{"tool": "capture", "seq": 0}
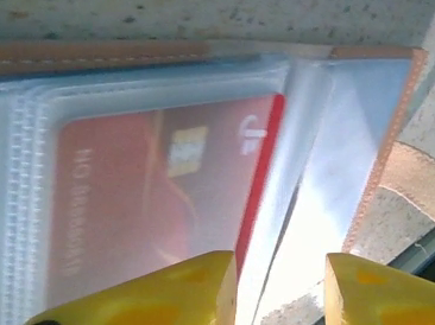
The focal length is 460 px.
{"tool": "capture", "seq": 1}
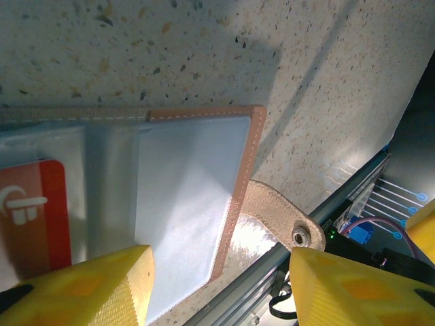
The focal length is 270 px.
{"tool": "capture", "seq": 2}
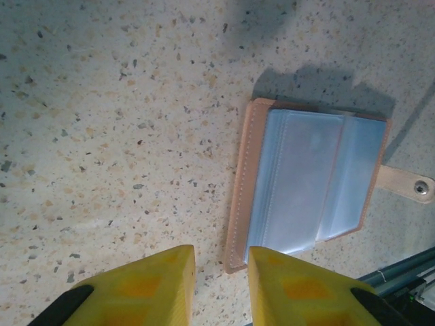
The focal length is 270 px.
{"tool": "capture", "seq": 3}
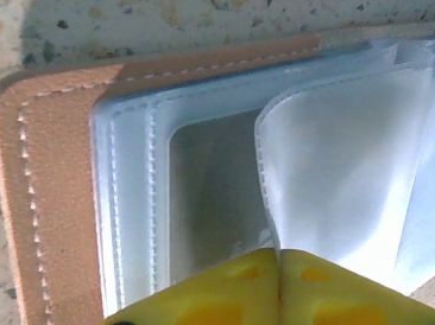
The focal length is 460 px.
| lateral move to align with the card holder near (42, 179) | 0.036m to the left. |
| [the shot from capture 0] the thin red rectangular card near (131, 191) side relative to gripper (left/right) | Left. |
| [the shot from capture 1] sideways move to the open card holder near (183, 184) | 0.014m to the left. |
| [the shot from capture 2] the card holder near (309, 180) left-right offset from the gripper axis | 0.056m to the right. |
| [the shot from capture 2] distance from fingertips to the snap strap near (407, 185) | 0.202m. |
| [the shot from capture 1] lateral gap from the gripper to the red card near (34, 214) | 0.046m to the left. |
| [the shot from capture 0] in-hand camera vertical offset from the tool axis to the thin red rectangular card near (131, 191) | 0.017m up. |
